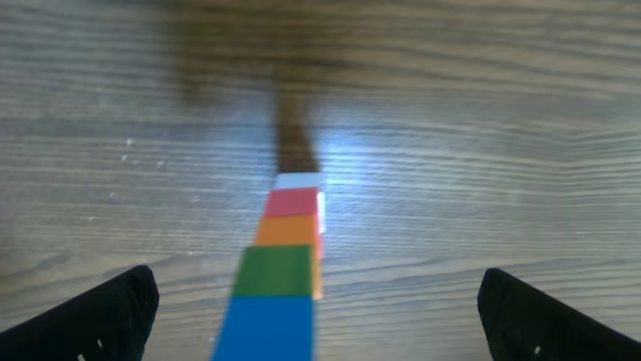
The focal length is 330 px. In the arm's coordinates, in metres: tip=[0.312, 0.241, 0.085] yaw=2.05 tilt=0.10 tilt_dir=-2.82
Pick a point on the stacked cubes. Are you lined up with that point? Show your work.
Stacked cubes: pixel (285, 266)
Going straight down, the gripper lands at: (320, 225)
Error right in the picture ≈ -0.012 m
Error up in the picture ≈ -0.003 m
Picture right, in the arm's axes = (cos(yaw), sin(yaw)) = (cos(2.05), sin(2.05)) = (-0.461, 0.887)
Picture up, in the arm's axes = (-sin(yaw), cos(yaw)) = (-0.887, -0.461)
Move = error right × picture right + error up × picture up = -0.012 × (-0.461, 0.887) + (-0.003) × (-0.887, -0.461) = (0.008, -0.009) m
New position = tip + move = (0.312, 0.241) + (0.008, -0.009) = (0.320, 0.232) m
Length of the move = √(0.008² + (-0.009)²) = 0.012 m
Lined up (within 0.02 m)? 0.012 < 0.02, so yes
